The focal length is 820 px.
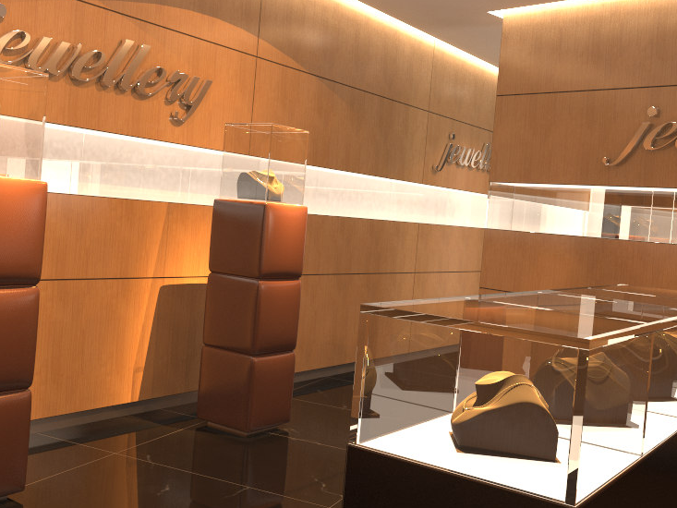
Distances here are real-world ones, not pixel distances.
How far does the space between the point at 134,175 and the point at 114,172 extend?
6.5 inches

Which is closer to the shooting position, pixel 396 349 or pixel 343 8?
pixel 396 349

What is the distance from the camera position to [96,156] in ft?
16.3

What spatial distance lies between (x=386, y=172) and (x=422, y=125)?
0.83m

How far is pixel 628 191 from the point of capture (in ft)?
20.7

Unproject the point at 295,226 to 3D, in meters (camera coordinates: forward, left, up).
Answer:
(5.36, 0.29, 0.18)

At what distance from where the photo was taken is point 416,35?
8080 mm

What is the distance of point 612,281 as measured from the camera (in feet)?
20.9

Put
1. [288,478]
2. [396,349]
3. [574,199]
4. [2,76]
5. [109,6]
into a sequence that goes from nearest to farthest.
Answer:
[396,349] → [2,76] → [288,478] → [109,6] → [574,199]

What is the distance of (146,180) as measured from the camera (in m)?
5.33

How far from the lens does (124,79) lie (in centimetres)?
503

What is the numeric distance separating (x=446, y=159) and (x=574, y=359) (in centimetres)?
706

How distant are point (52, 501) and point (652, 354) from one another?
282 centimetres

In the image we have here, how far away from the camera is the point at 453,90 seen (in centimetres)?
887

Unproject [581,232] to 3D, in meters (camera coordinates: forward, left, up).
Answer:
(6.56, -1.91, 0.17)

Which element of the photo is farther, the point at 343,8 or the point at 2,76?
the point at 343,8

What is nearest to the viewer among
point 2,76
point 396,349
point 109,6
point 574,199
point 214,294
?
point 396,349

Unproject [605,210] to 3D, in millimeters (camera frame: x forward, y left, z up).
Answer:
(6422, -2050, 340)

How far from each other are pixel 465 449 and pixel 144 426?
3.64m

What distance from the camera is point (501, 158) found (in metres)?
7.08

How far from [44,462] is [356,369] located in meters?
2.84

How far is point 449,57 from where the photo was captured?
28.6 feet

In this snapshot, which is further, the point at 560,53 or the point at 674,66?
the point at 560,53
